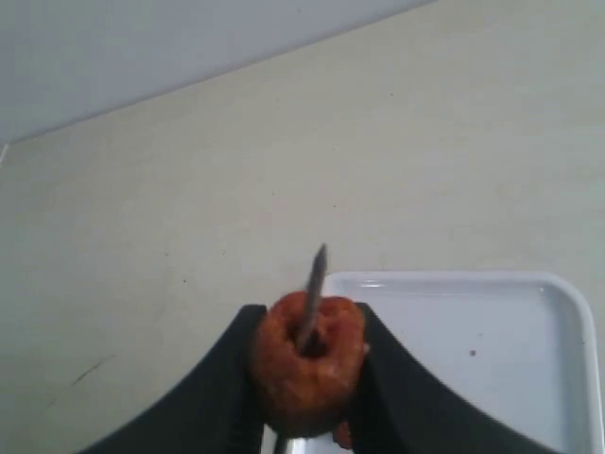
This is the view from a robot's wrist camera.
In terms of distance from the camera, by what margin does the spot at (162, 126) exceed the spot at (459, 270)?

Roughly 0.260 meters farther from the camera.

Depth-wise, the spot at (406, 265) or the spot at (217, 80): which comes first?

Going with the spot at (406, 265).

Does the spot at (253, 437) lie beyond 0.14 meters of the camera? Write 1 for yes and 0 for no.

0

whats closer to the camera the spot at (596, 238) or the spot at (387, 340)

It's the spot at (387, 340).

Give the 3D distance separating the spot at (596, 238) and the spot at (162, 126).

They're about 0.484 meters apart.

